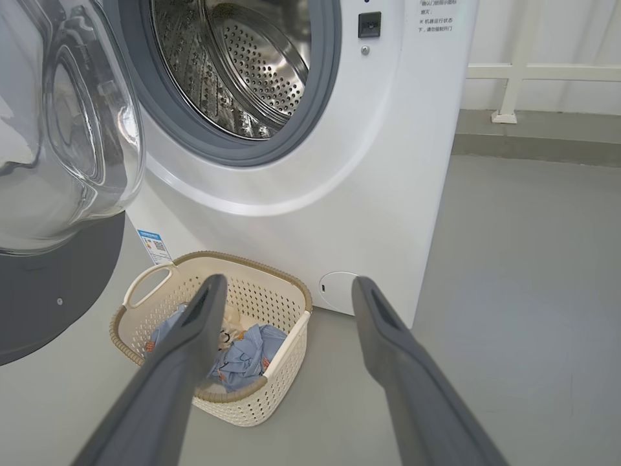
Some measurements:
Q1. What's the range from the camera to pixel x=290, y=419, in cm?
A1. I'd estimate 45.7 cm.

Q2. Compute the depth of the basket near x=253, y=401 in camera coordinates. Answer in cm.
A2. Looks like 37.0 cm.

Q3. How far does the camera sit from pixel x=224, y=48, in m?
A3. I'd say 0.607 m.

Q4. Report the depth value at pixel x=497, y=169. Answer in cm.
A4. Pixel x=497, y=169 sits about 98.2 cm away.

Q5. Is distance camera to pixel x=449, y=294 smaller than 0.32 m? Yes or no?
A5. No.

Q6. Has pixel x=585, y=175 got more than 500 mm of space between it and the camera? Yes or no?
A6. Yes.

